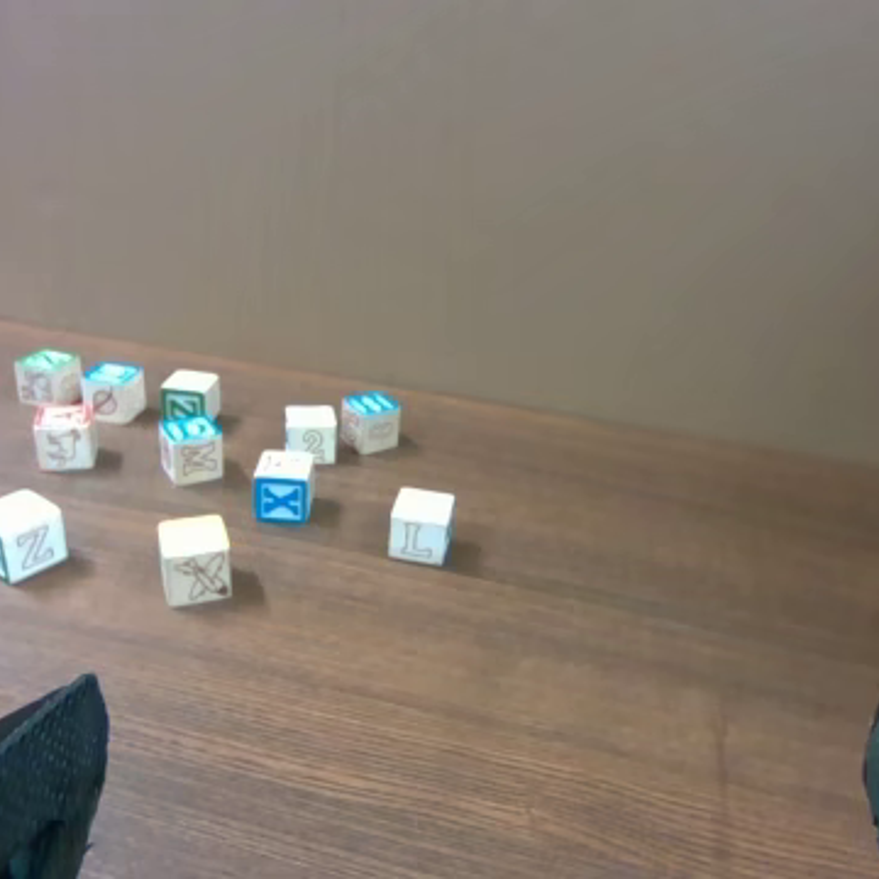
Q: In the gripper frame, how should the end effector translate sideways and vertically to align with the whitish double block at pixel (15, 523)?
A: left by 22.5cm, down by 12.0cm
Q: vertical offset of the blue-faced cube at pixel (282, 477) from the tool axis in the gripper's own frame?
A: down by 13.3cm
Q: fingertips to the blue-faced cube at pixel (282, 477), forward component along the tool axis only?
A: 31.9cm
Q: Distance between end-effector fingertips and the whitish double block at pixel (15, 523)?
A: 35.5cm
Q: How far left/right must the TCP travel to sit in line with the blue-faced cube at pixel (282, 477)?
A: left by 11.7cm
